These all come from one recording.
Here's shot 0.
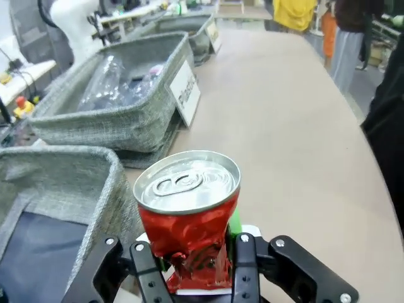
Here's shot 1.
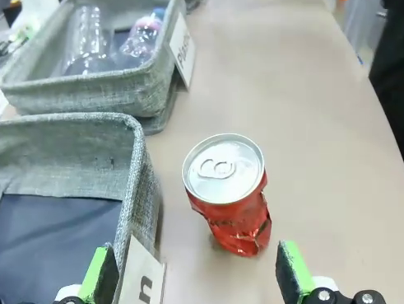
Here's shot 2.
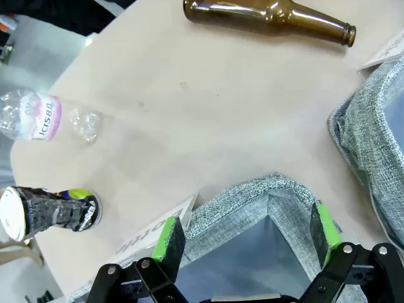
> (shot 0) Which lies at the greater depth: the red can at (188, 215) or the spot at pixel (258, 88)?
the spot at pixel (258, 88)
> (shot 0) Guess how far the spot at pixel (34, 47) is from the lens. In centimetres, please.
274.5 cm
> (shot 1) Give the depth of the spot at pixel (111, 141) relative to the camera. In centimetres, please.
27.9 cm
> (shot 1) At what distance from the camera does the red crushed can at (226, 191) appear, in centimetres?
17.3 cm
